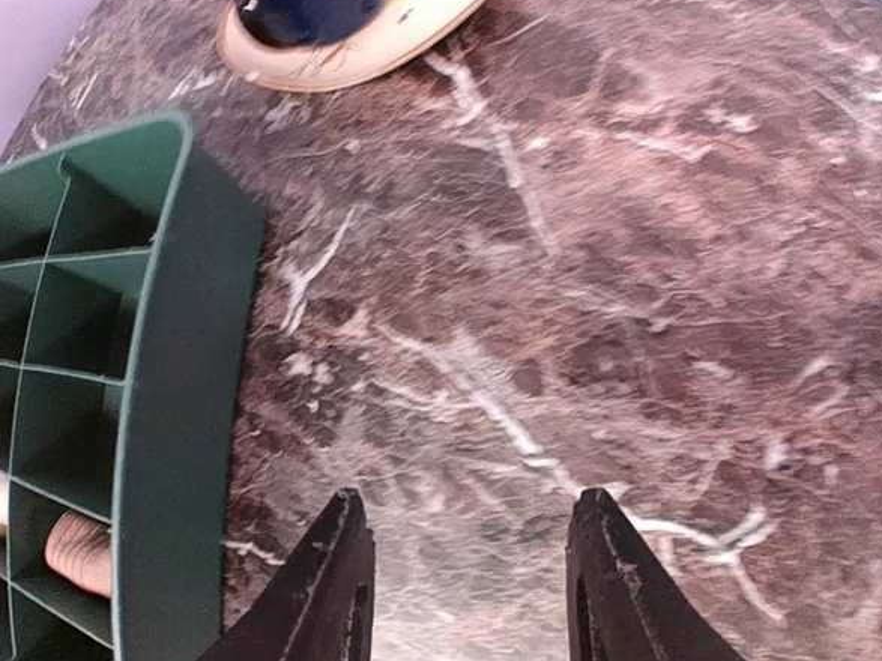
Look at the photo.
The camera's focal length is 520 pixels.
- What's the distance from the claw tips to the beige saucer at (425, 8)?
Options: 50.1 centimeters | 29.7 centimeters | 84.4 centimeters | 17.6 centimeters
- 29.7 centimeters
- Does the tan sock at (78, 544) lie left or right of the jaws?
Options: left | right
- left
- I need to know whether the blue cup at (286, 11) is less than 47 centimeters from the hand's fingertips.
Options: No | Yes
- Yes
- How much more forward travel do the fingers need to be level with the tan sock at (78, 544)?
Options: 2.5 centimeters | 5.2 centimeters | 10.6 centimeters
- 5.2 centimeters
